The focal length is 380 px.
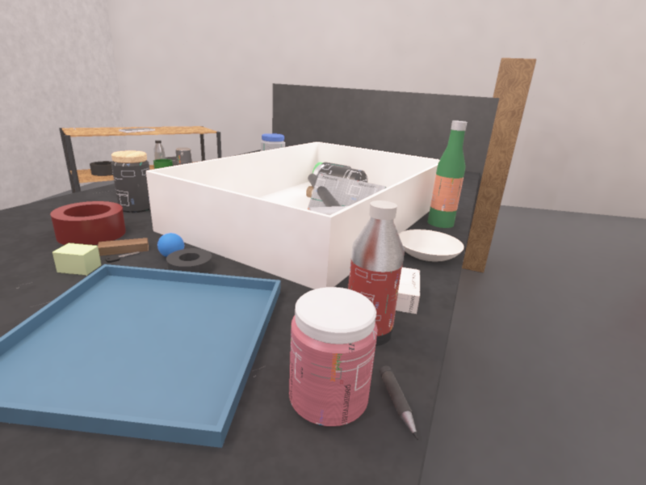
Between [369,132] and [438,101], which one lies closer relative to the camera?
[438,101]

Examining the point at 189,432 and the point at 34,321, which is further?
the point at 34,321

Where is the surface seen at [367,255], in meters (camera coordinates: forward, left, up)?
(0.415, -0.049, -0.015)

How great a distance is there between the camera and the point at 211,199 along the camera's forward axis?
25.03 inches

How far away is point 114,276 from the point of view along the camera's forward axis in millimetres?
569

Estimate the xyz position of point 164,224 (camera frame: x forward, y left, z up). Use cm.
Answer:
(72.6, 30.4, 3.5)

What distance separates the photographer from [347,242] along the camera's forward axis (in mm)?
589

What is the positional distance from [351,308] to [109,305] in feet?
1.14

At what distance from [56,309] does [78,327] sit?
5.1 cm

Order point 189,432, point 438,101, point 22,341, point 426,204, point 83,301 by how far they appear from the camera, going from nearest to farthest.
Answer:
point 189,432 → point 22,341 → point 83,301 → point 426,204 → point 438,101

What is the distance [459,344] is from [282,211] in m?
1.43

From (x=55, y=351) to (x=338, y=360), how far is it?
32.2 cm

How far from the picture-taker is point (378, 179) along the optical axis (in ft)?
3.64

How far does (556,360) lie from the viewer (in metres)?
1.66

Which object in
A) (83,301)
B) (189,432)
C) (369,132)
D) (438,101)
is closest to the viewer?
(189,432)

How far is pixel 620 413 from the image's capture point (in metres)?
1.39

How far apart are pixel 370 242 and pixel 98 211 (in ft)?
1.94

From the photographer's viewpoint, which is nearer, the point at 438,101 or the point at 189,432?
the point at 189,432

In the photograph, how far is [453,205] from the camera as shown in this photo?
33.52 inches

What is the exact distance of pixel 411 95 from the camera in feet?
4.93

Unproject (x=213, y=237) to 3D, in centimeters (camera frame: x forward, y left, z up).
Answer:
(66.2, 19.1, 0.9)

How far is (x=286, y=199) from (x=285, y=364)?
2.075ft

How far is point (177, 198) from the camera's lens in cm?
68.2
